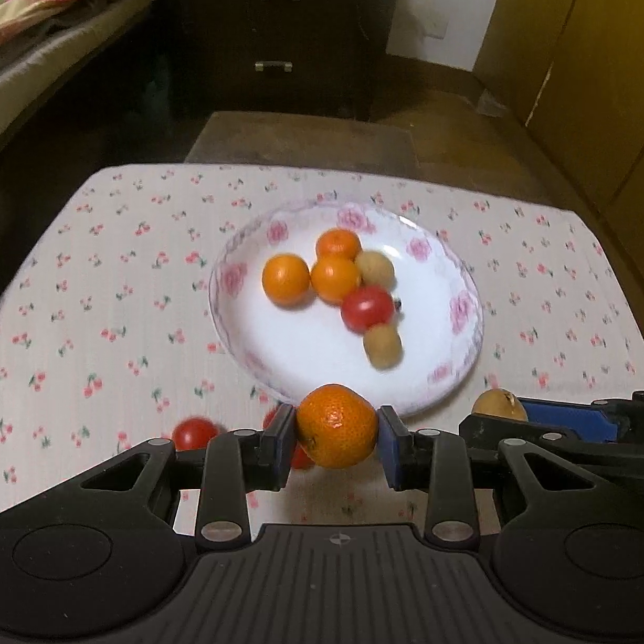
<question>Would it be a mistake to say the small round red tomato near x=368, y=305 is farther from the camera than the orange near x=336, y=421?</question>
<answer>no</answer>
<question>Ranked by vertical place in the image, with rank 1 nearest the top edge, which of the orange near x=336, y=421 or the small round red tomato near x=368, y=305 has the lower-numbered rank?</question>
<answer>the small round red tomato</answer>
